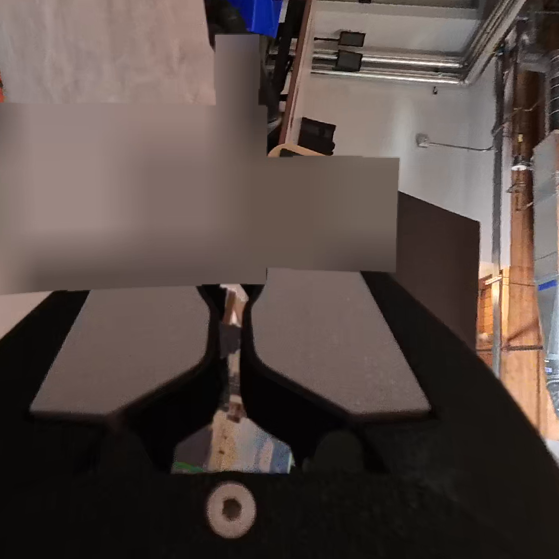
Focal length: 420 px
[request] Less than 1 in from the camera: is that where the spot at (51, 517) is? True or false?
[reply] false
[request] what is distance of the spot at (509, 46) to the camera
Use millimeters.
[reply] roughly 4839 mm
